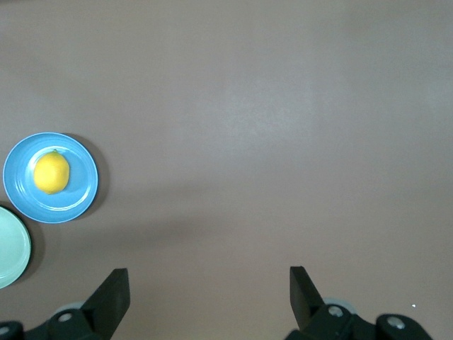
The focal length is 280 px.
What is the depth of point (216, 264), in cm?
64.4
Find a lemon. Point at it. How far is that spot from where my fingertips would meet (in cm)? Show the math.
Where the fingertips would meet: pixel (210, 270), depth ≈ 16.4 cm
Lemon: pixel (51, 173), depth ≈ 54.8 cm
Ahead = object depth − fingertip depth = 54.8 − 16.4 = 38.4 cm
Right of the fingertips ≈ -34.6 cm
Down from the fingertips ≈ -5.4 cm
Straight-line distance = √(ahead² + right² + down²) = √(38.4² + (-34.6)² + (-5.4)²) = 52.0 cm
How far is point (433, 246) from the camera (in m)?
0.664
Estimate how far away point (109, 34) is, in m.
0.589
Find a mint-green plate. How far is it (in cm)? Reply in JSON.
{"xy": [15, 237], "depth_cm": 60.6}
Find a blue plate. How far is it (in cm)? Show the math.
Location: (60, 207)
Edge pixels: (50, 132), (50, 222)
Span in the image = 222 − 132 = 90 px
Physical span ≈ 19.7 cm
Depth = focal length × physical span / span in the image = 280 × 19.7 / 90 = 61.3 cm
